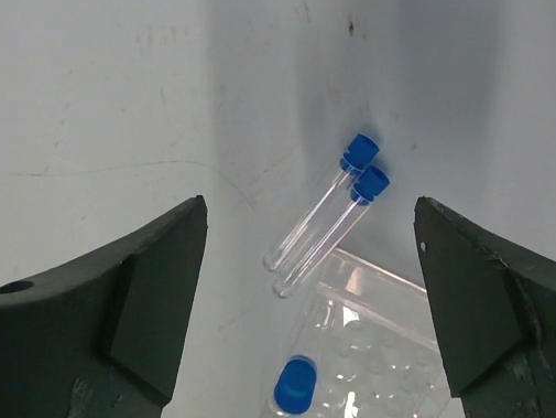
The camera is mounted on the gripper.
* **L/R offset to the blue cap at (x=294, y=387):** Left: 0.2 inches.
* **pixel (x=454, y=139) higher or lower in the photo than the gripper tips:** Higher.
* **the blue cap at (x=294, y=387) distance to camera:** 5.5 inches.
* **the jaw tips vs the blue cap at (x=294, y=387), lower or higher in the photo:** Higher.
